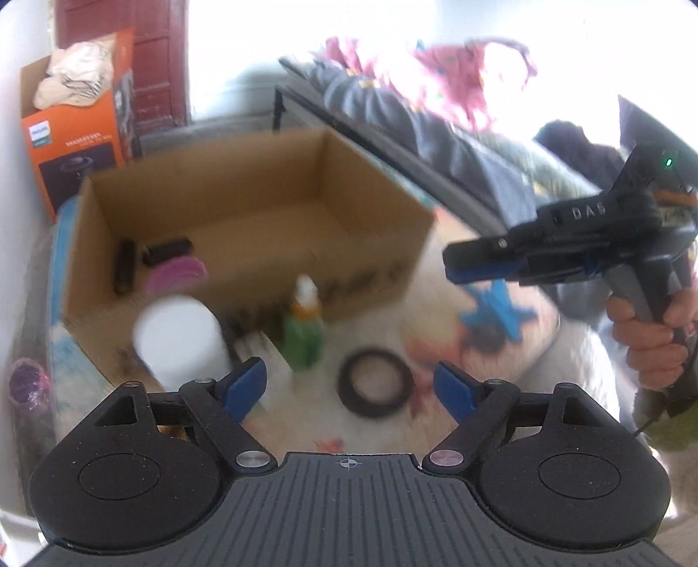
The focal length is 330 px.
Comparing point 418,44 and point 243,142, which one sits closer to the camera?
point 243,142

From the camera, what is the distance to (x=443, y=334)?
0.328m

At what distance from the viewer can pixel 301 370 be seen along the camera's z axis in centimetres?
27.4

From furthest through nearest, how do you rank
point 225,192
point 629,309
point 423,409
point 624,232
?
point 225,192, point 423,409, point 629,309, point 624,232

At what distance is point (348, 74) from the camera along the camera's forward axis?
2.665ft

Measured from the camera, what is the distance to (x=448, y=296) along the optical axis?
1.203 feet

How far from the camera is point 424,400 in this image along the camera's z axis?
27.3 cm

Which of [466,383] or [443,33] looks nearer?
[466,383]

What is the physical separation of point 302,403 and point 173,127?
6.542ft

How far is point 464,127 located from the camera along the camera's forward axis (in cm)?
61.9

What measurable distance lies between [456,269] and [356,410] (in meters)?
0.145

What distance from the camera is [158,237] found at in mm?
350

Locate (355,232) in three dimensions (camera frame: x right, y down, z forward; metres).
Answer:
(0.006, -0.067, 0.397)

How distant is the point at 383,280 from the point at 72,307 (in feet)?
0.825

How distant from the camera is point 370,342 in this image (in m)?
0.308

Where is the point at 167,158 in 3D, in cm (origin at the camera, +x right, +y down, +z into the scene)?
(-19.7, -13.9, 29.5)

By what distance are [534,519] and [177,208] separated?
15.97 inches

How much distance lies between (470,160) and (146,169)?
502mm

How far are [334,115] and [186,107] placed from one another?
1305mm

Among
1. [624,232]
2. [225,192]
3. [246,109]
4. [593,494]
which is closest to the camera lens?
[593,494]

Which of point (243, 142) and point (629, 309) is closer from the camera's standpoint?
point (629, 309)

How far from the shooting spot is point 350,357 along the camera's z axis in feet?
0.959

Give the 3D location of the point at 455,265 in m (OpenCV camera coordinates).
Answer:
(0.061, -0.013, 0.186)
